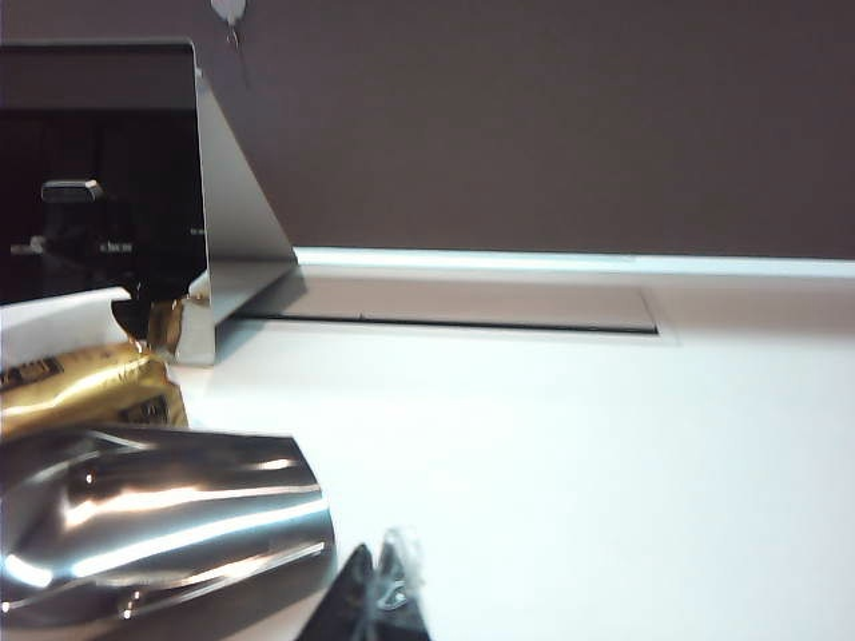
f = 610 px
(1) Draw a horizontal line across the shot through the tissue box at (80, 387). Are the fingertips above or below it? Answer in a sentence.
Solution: The fingertips appear below the tissue box at (80, 387) in the shot.
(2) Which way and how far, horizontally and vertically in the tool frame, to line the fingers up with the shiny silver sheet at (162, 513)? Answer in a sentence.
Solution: To line the gripper up with the shiny silver sheet at (162, 513) in its own frame, it should move 0.12 m to the left and 0.14 m down.
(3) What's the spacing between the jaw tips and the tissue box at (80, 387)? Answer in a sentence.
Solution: The distance from the fingertips to the tissue box at (80, 387) is 0.30 m.
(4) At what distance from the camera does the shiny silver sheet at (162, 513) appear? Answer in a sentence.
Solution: In this image, the depth of the shiny silver sheet at (162, 513) is roughly 0.28 m.
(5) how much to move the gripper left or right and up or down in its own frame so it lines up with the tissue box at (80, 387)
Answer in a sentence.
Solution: The in-plane displacement from the gripper axis to the tissue box at (80, 387) amounts to 0.19 m to the left and 0.12 m down.
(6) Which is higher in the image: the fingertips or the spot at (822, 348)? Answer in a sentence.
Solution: In the image, the spot at (822, 348) appears higher than the fingertips.
